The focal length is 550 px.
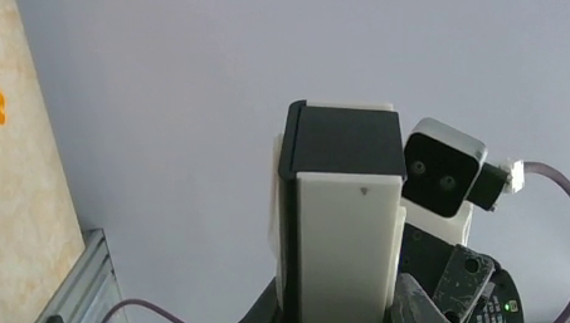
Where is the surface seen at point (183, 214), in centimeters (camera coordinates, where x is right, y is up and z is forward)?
(-15.6, -8.4, 86.6)

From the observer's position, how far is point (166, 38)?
2.568ft

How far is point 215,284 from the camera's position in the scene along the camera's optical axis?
90.6 cm

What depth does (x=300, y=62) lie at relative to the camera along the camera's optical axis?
794 mm

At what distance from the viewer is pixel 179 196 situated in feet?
2.811

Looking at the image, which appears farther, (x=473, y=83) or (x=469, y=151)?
(x=473, y=83)

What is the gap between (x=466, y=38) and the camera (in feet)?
2.571

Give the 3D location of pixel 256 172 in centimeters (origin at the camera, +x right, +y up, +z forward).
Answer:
(-4.2, -1.9, 84.6)

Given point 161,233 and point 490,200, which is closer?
point 490,200

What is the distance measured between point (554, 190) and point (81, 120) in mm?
741

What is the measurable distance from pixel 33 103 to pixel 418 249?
58.5 cm

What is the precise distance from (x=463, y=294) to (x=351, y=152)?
186 mm

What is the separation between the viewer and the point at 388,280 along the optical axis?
0.107m

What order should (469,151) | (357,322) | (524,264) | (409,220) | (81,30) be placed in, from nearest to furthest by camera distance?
(357,322) < (469,151) < (409,220) < (81,30) < (524,264)

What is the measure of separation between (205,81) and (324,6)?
196mm

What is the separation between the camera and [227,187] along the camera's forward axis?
33.55 inches

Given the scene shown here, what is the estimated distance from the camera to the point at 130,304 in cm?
90.6

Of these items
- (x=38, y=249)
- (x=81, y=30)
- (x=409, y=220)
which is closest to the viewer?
(x=409, y=220)

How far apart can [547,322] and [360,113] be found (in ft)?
3.316

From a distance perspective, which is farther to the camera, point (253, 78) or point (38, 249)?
point (253, 78)

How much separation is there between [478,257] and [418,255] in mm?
31

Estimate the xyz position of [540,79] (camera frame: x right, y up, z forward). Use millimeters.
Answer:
(388, 125, 801)

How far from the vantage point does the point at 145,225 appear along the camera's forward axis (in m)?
0.872
